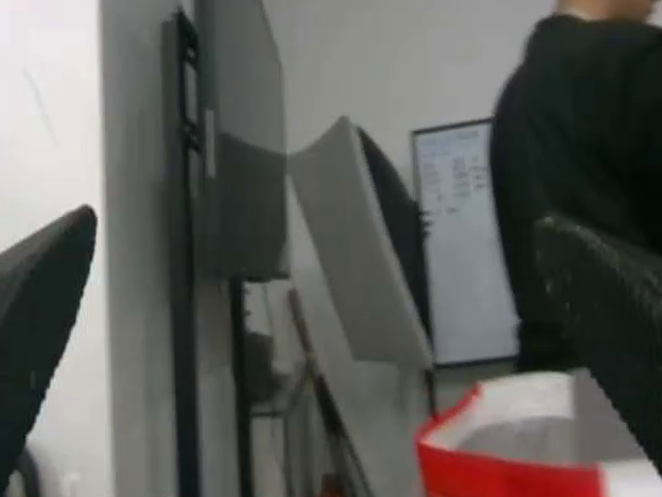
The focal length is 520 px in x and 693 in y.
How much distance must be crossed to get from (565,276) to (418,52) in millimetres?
3043

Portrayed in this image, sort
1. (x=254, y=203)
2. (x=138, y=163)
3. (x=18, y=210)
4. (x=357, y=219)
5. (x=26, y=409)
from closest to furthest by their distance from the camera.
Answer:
(x=26, y=409)
(x=18, y=210)
(x=138, y=163)
(x=254, y=203)
(x=357, y=219)

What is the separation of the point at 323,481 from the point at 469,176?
65.95 inches

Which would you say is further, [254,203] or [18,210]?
[254,203]

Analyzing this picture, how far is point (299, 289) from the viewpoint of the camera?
3161mm

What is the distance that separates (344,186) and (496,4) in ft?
5.570

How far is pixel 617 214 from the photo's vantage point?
0.915m

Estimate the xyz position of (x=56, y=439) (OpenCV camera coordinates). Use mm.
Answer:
(-479, 251, 869)

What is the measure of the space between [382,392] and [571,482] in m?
3.180

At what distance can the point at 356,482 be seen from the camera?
321.5cm

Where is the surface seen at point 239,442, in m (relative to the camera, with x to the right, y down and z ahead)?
(-0.269, 0.425, 1.524)

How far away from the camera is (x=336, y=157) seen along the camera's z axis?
1.778 m

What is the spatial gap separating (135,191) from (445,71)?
7.668 ft

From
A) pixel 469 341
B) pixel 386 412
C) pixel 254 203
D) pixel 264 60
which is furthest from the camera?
pixel 386 412

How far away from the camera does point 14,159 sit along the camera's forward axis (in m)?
0.882

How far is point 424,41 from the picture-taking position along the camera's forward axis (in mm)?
3008

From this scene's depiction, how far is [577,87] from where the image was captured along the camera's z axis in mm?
919

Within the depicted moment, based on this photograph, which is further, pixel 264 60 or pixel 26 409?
pixel 264 60

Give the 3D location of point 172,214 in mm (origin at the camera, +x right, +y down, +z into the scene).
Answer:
(-312, -51, 997)

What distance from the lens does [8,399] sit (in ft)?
0.250

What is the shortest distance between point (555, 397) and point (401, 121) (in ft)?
8.378

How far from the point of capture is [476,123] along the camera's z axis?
2.855 meters

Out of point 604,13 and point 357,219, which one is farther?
point 357,219
